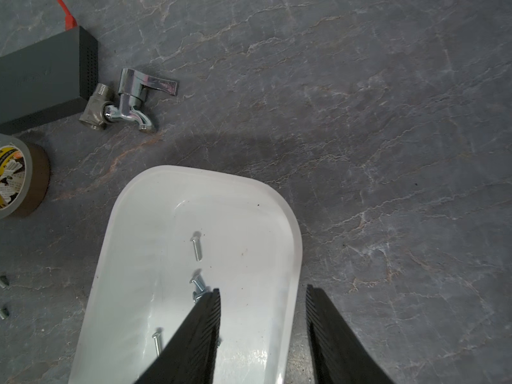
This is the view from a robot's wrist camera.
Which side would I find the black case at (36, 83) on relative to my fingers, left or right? left
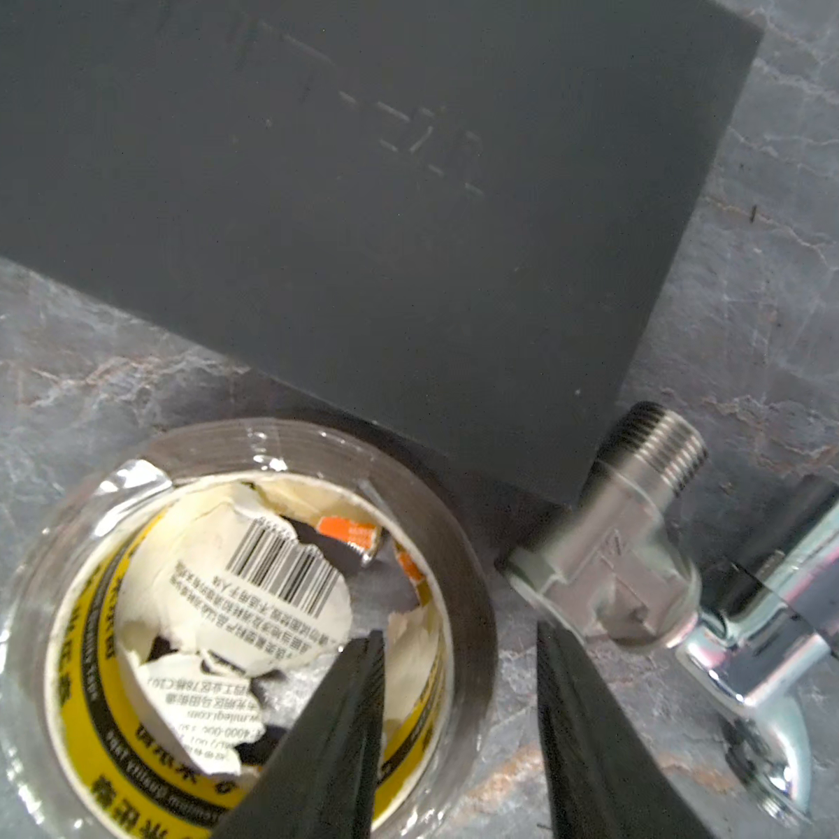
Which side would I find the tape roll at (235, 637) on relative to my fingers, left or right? left
